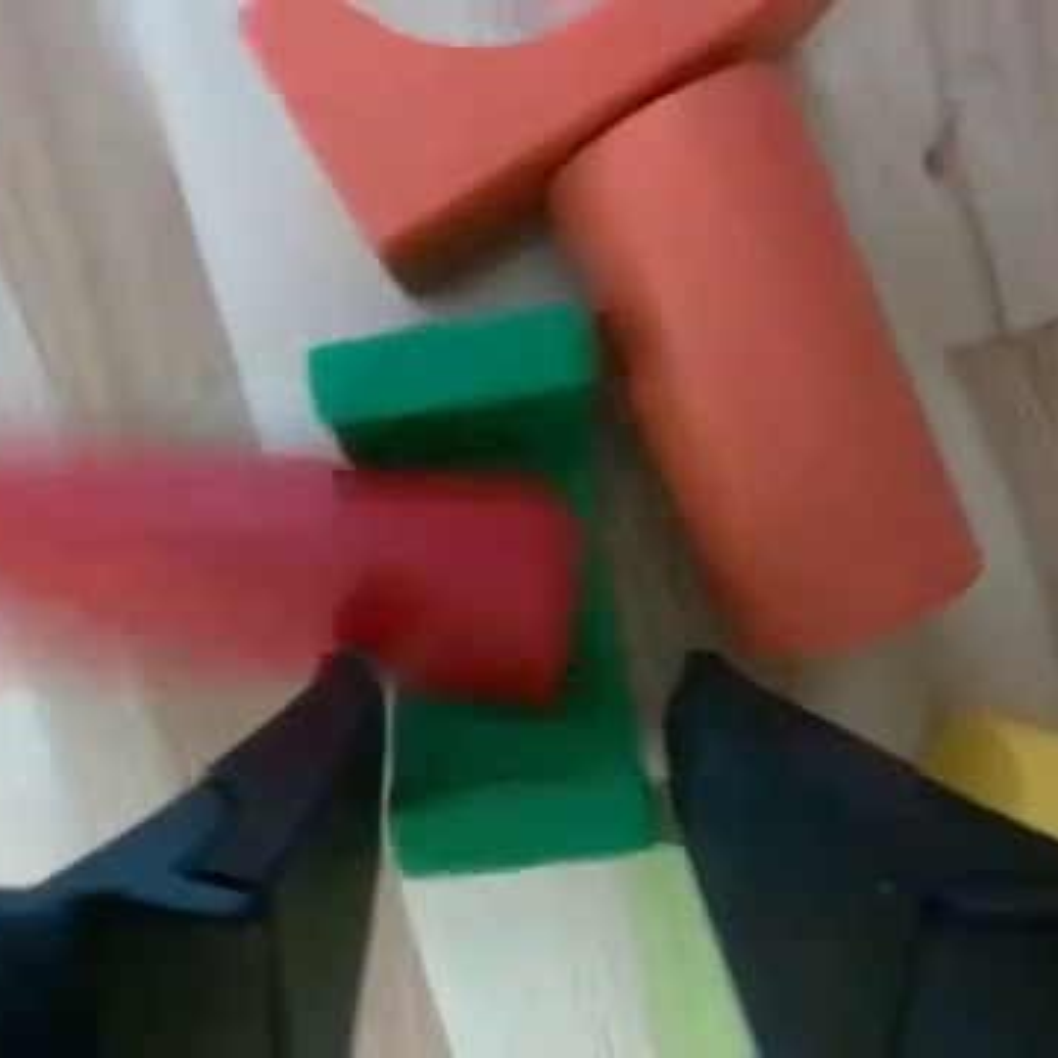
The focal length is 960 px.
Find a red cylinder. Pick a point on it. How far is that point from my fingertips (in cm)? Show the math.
Where the fingertips would meet: at (523, 705), depth ~ 11.0 cm
Red cylinder: at (692, 201), depth ~ 9.5 cm
Ahead = object depth - fingertip depth = 9.5 - 11.0 = -1.5 cm
Right of the fingertips ~ 1.6 cm
Down from the fingertips ~ -5.3 cm
Straight-line distance = sqrt(ahead**2 + right**2 + down**2) = sqrt((-1.5)**2 + 1.6**2 + (-5.3)**2) = 5.7 cm
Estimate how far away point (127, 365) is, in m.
0.131
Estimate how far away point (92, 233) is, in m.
0.130
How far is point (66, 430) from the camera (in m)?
0.133
